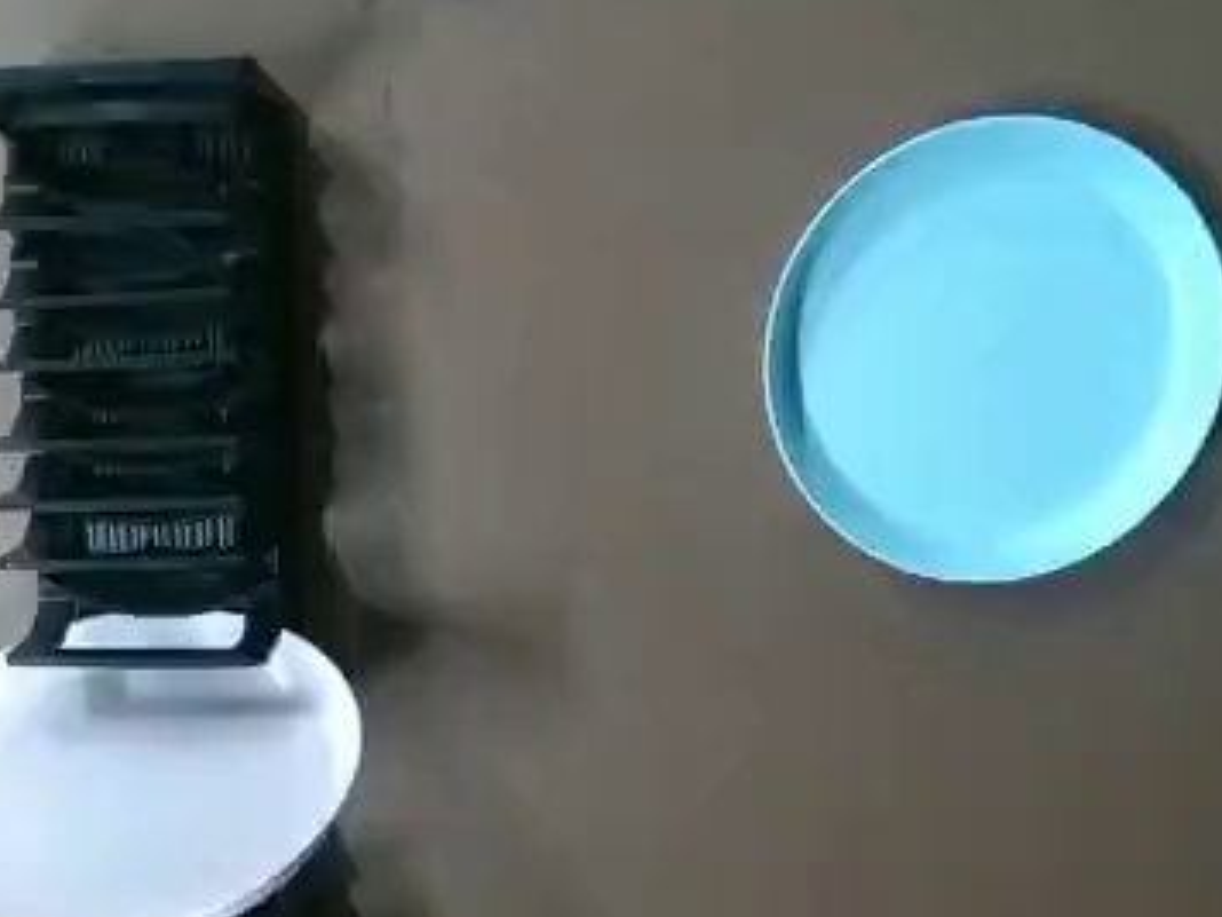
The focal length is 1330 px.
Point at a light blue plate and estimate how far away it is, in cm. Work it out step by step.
Location: (997, 331)
Opposite edges: (826, 521), (1168, 178)
Apparent span = √((1168 - 826)² + (521 - 178)²) = 484 px
Actual span ≈ 18.5 cm
Depth = focal length · actual span / apparent span = 1330 · 18.5 / 484 = 50.8 cm
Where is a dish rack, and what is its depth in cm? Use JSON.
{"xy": [166, 437], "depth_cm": 54.1}
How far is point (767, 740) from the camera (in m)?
0.595
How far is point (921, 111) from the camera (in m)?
0.534
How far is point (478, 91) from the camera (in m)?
0.544
